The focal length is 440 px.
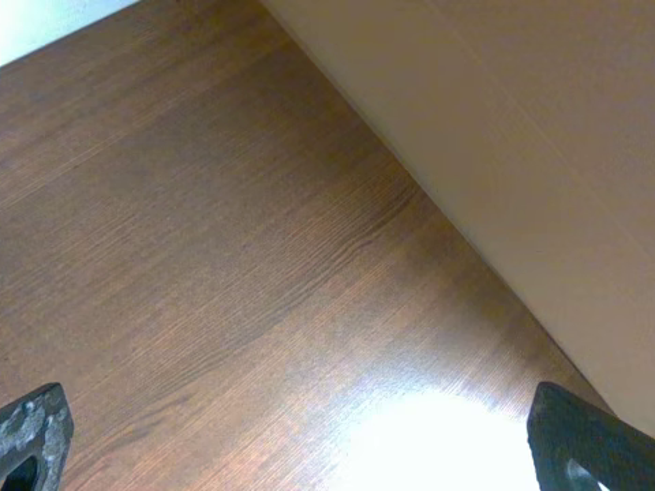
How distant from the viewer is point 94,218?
461mm

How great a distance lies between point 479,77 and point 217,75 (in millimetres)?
312

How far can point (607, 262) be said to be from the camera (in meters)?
0.427

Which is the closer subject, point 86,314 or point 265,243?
point 86,314

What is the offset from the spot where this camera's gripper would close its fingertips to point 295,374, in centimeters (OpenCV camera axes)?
(-2.9, 10.4, 38.0)

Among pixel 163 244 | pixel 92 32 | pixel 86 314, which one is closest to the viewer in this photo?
pixel 86 314

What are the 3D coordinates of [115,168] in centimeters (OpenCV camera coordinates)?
(-23.7, -8.6, 48.1)

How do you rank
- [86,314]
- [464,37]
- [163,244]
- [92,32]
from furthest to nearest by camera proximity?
[92,32] > [163,244] > [86,314] > [464,37]

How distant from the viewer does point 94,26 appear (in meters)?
0.518

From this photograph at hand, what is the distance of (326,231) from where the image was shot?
52.8 cm

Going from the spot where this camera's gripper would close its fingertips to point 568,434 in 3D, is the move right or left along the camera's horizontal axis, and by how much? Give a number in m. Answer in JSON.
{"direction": "right", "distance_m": 0.049}

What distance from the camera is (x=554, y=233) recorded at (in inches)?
17.96

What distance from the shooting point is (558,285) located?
495 mm

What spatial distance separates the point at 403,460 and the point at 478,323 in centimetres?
18.2

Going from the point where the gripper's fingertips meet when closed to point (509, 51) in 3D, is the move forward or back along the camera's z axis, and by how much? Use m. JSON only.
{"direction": "forward", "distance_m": 0.280}

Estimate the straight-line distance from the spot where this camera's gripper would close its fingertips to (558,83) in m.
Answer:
0.364

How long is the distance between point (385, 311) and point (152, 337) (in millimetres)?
259

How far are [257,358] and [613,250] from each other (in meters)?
0.358

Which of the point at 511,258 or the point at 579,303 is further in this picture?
the point at 511,258

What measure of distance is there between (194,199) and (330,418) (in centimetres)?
28.3

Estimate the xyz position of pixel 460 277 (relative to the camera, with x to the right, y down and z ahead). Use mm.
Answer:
(164, 40, 557)

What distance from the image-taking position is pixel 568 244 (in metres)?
0.451

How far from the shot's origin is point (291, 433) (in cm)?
45.8

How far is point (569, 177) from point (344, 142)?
0.863ft

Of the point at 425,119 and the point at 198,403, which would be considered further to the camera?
the point at 425,119

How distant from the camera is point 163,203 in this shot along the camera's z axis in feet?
1.591

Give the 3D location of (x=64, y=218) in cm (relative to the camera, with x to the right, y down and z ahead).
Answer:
(-27.9, -2.8, 45.2)
